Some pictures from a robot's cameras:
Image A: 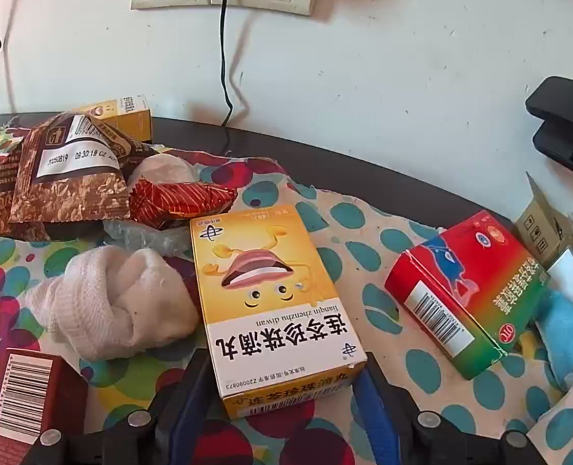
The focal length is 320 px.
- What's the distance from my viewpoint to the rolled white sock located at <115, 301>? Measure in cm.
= 9.9
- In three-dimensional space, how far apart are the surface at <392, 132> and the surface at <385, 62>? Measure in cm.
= 6.5
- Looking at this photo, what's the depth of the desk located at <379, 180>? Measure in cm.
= 25.7
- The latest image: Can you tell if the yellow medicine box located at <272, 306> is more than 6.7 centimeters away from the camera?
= yes
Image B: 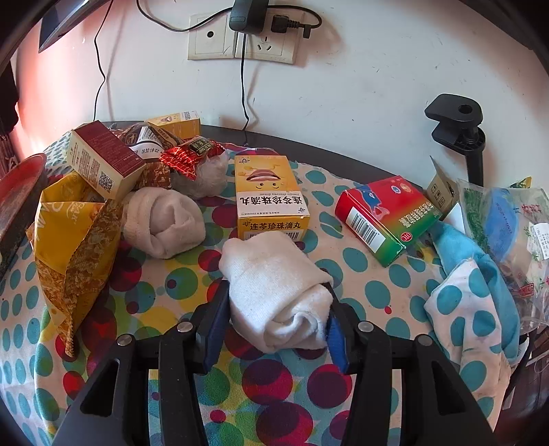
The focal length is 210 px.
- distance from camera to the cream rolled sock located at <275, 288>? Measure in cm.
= 9.9
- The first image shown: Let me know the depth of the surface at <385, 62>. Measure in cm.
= 22.8
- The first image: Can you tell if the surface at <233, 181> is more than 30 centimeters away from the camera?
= no
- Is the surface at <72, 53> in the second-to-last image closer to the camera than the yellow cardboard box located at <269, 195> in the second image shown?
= no
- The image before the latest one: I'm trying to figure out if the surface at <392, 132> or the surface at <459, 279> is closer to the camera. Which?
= surface at <459, 279>
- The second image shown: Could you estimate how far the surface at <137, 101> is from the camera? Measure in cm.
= 29.7
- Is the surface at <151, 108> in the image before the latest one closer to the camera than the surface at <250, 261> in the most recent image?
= no
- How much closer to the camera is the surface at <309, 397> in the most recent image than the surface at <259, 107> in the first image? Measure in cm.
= 18.4
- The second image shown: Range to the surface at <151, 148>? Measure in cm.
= 13.5
